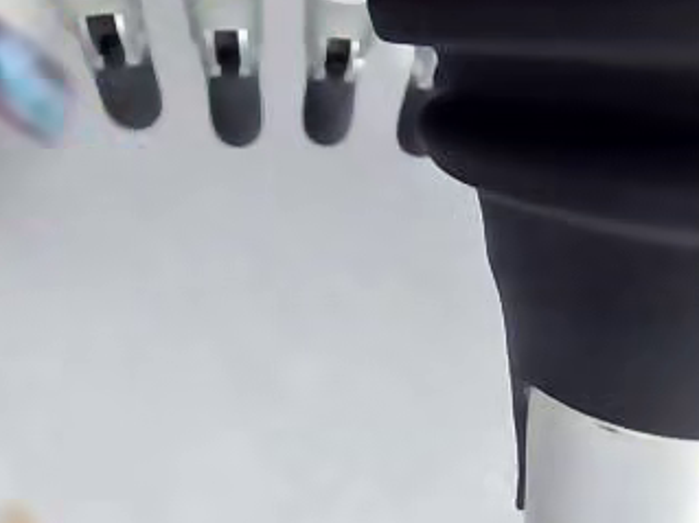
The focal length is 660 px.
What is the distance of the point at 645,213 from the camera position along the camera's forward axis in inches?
2.58

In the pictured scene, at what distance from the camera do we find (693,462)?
0.125 m

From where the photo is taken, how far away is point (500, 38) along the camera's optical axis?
2.57 inches

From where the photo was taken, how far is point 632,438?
0.127 meters

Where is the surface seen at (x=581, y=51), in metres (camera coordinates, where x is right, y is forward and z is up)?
(0.021, 0.063, 0.019)

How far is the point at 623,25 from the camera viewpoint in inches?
2.31

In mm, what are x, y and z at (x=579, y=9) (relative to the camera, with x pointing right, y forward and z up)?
(20, 60, 22)

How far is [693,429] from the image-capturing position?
119 mm

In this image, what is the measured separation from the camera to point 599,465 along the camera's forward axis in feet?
0.434

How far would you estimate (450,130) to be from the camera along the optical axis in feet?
0.270

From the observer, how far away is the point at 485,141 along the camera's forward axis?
0.258 feet

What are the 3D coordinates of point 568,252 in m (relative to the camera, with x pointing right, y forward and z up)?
(0.036, 0.115, 0.001)
